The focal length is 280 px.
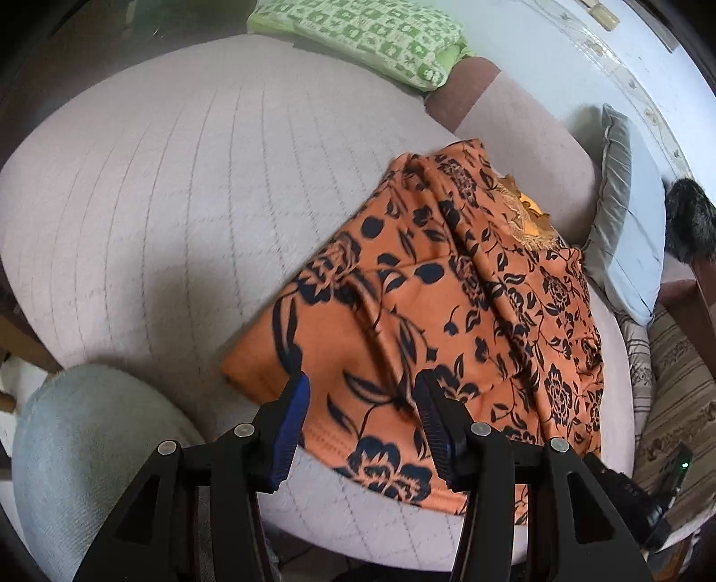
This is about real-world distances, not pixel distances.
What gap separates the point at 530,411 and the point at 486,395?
0.206 feet

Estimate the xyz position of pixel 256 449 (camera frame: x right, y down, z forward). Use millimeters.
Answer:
(-30, 44, 70)

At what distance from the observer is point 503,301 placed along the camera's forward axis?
233mm

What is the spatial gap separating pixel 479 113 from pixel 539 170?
201 millimetres

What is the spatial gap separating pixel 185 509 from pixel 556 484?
0.322 feet

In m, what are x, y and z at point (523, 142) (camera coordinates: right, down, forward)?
(0.407, -0.394, 0.501)

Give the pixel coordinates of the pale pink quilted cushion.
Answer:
[156, 201]

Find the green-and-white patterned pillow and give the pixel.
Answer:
(367, 40)

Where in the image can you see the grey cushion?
(627, 215)

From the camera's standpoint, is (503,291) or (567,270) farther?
(567,270)

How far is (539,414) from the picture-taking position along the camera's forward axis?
207 mm

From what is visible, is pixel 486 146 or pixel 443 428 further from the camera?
pixel 486 146

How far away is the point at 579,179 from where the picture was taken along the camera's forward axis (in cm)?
49.7

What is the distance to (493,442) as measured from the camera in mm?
66

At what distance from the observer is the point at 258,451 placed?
0.228 feet

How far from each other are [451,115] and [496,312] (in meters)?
0.540

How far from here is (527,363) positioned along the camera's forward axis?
0.220 m

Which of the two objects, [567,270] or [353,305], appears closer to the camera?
[353,305]

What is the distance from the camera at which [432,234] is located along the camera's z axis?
0.817 feet

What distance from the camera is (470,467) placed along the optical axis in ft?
0.211
